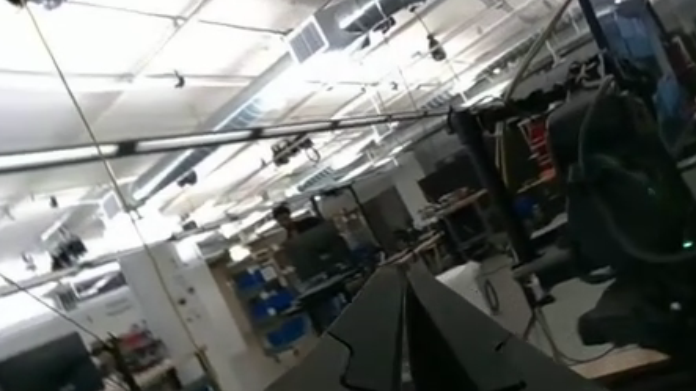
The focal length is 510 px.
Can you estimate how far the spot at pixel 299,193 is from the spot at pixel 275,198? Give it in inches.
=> 9.8 in
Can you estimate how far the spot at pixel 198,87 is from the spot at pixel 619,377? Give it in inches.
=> 152.3 in
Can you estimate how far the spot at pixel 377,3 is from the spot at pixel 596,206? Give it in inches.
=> 143.0 in
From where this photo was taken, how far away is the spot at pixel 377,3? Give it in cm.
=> 370.4 cm
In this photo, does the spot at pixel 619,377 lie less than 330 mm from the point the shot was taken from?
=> no
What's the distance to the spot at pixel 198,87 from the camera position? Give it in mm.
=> 4086 mm
